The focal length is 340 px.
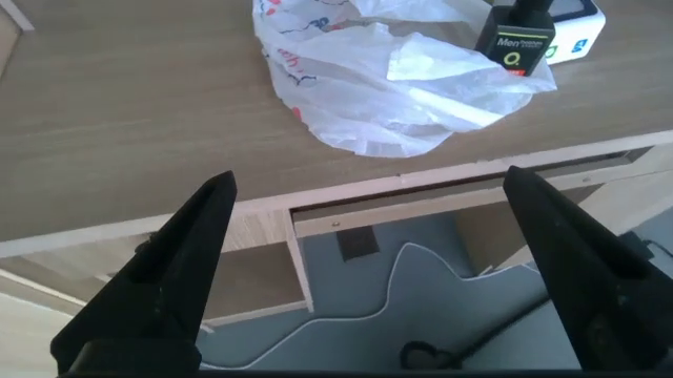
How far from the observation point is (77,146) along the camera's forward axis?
36.5 cm

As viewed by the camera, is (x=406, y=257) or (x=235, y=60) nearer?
(x=235, y=60)

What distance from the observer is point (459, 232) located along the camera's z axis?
108.2 cm

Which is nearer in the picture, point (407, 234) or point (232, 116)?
point (232, 116)

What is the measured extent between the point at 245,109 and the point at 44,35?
0.309 metres

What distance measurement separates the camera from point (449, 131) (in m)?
0.366

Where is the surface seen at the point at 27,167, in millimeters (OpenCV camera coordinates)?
(-316, -28, 350)

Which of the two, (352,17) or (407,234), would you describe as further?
(407,234)

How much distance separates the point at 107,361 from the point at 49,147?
0.407m

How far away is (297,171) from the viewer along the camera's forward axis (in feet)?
1.156

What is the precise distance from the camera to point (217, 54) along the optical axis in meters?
0.446

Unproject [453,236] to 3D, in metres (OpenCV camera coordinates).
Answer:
(0.353, 0.129, 1.077)

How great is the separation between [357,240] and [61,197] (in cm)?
80.0

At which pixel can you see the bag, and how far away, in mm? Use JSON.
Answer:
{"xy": [389, 74], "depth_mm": 308}

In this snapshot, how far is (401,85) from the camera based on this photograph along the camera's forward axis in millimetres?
312

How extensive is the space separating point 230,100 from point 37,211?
217 mm

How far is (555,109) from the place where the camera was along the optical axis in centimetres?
40.8

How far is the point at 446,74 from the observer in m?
0.309
